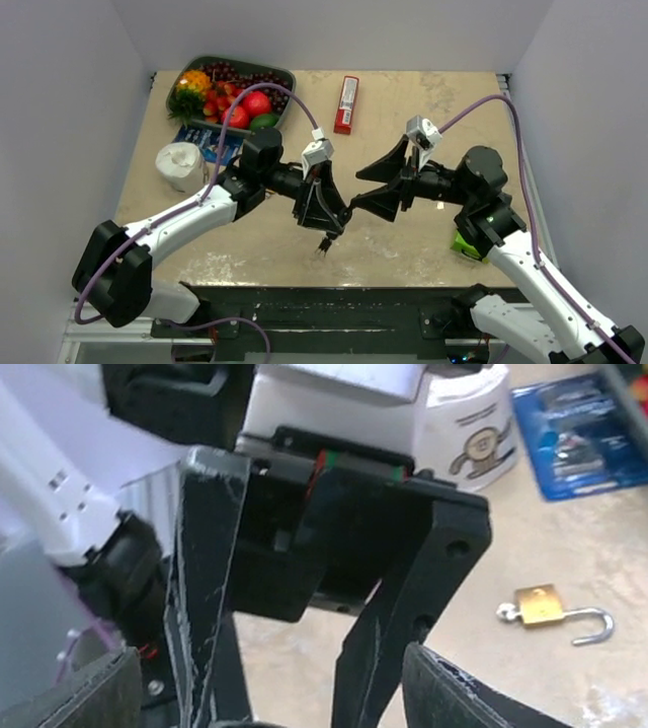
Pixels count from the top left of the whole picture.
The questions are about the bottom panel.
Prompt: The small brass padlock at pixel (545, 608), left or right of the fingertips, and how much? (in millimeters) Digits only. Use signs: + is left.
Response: -228

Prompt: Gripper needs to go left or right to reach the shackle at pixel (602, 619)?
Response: right

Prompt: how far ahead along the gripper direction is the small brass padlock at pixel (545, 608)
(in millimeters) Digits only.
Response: 214

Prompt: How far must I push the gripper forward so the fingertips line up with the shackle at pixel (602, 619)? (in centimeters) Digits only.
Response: 19.8

